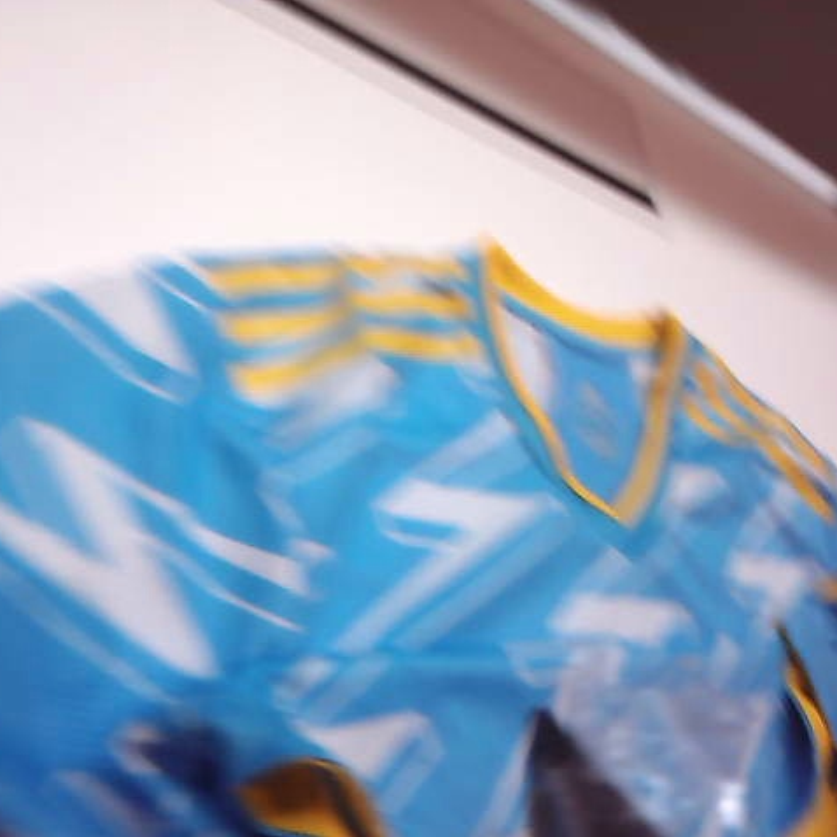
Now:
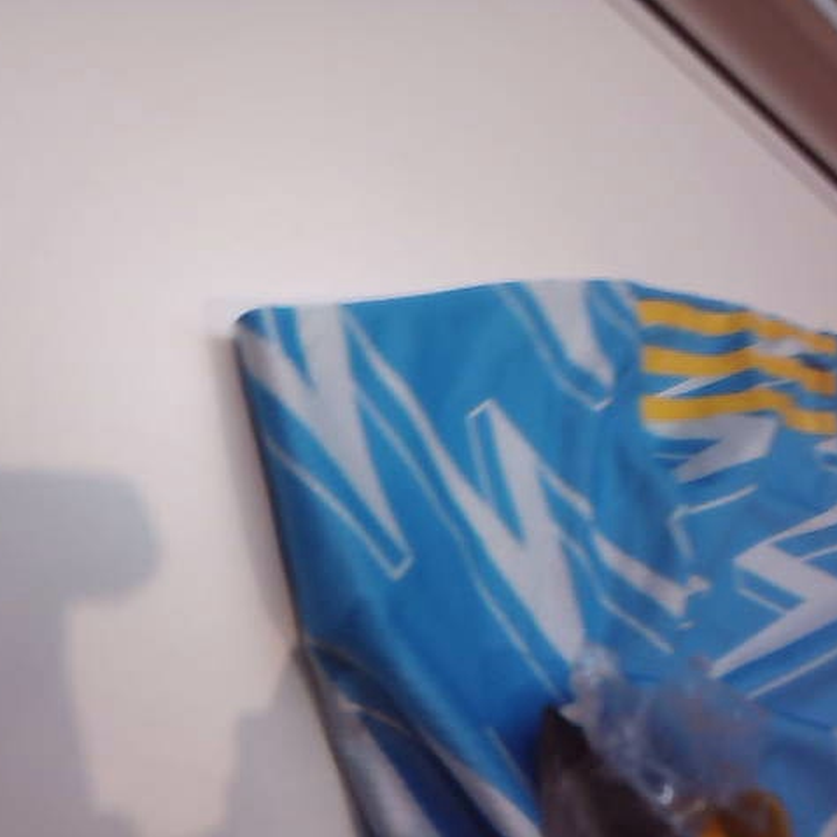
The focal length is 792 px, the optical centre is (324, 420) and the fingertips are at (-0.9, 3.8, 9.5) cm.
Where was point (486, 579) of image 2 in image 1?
[63, 613]
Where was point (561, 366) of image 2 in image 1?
[127, 363]
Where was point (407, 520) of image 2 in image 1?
out of view
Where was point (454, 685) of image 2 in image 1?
[10, 742]
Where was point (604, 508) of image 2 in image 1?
[202, 499]
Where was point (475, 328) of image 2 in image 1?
[1, 347]
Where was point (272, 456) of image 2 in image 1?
out of view
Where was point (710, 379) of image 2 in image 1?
[317, 333]
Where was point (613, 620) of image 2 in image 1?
[233, 613]
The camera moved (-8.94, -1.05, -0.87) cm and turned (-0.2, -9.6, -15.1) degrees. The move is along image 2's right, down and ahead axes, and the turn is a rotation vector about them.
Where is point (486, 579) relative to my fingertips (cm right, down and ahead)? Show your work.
In image 1: (63, 613)
Lens distortion: small
With the camera's turn undone = (63, 613) rotated by (0.2, 9.6, 15.1) degrees = (164, 547)
Disparity in x = 164 - 486 = -322 px
Pixels from centre = 164 - 324 = -160 px
Depth = (focal length * move right - pixels from centre * move ahead) / disparity = (792 * (-8.94) - (-160) * (-0.87)) / (-322) = (-7080.48 - 139.2) / (-322) = -7219.68 / (-322) = 22.4 cm
Right of the camera = (x - centre x) * depth / focal length = (486 - 324) * 22.4 / 792 = 4.6 cm
Down from the camera = (y - centre y) * depth / focal length = (579 - 420) * 22.4 / 792 = 4.5 cm
From the fingertips = (right, down, depth) - fingertips = (4.6, 4.5, 22.4) - (-0.9, 3.8, 9.5) = (5.5, 0.7, 12.9) cm
Between the fingers? no
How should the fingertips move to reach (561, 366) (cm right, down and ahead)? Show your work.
In image 1: (127, 363)
Lens distortion: small
With the camera's turn undone = (127, 363) rotated by (0.2, 9.6, 15.1) degrees = (283, 331)
Disparity in x = 283 - 561 = -278 px
Pixels from centre = 283 - 324 = -41 px
Depth = (focal length * move right - pixels from centre * move ahead) / disparity = (792 * (-8.94) - (-41) * (-0.87)) / (-278) = (-7080.48 - 35.67) / (-278) = -7116.15 / (-278) = 25.6 cm
Right of the camera = (x - centre x) * depth / focal length = (561 - 324) * 25.6 / 792 = 7.7 cm
Down from the camera = (y - centre y) * depth / focal length = (366 - 420) * 25.6 / 792 = -1.7 cm
From the fingertips = (right, down, depth) - fingertips = (7.7, -1.7, 25.6) - (-0.9, 3.8, 9.5) = (8.6, -5.5, 16.1) cm
Between the fingers? no
